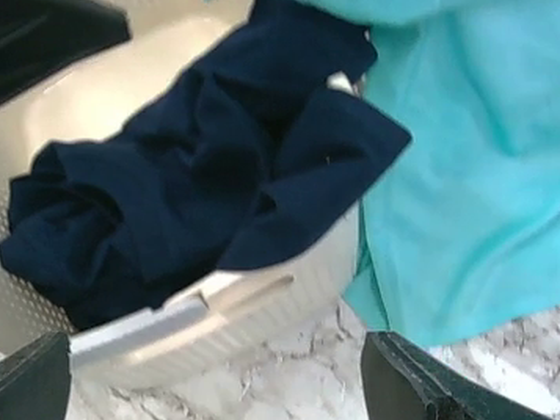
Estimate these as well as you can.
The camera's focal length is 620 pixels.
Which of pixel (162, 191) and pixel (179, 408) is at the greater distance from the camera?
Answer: pixel (179, 408)
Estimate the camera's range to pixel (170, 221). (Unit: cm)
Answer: ~40.5 centimetres
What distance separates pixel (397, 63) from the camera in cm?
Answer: ~42.1 centimetres
